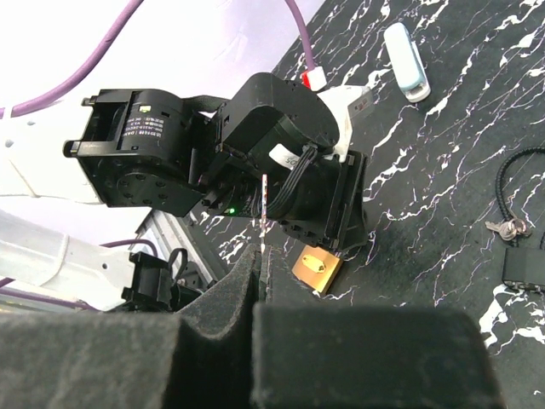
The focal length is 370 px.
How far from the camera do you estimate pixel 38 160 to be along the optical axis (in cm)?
24.7

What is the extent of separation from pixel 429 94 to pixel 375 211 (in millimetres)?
165

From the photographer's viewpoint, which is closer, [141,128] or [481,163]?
[141,128]

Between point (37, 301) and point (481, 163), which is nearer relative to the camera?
point (481, 163)

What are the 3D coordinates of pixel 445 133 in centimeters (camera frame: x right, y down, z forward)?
(19.9, -8.1, 41.7)

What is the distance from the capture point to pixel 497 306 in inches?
12.21

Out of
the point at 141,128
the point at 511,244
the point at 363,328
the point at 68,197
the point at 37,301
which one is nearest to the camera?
the point at 363,328

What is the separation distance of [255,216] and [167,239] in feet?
1.533

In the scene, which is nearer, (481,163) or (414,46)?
(481,163)

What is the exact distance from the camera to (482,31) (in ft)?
1.458

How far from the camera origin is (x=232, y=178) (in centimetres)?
27.7

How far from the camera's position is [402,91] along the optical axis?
1.486ft

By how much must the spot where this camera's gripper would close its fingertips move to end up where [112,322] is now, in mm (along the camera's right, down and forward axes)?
(-11, -9, -116)

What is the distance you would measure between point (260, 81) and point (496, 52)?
337mm

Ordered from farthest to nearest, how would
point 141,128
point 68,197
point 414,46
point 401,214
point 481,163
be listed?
point 414,46, point 401,214, point 481,163, point 68,197, point 141,128

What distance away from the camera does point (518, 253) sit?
0.986 feet

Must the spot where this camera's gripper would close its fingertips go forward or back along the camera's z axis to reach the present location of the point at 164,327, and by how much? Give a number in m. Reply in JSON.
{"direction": "back", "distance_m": 0.111}

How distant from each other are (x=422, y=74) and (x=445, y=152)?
107mm

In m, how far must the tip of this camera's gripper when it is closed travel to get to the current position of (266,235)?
0.392

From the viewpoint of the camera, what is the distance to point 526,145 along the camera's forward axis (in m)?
0.353

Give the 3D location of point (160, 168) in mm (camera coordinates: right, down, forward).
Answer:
(-73, -24, 245)

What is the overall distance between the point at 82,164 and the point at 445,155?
0.357 metres

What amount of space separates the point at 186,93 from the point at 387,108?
401mm

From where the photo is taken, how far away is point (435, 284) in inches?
13.89

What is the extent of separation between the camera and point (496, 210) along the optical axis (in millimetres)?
345

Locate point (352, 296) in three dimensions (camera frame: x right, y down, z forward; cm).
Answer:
(8.9, 10.3, 40.6)

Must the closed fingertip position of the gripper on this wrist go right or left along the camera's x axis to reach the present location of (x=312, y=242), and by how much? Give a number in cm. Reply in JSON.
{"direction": "right", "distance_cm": 4.3}
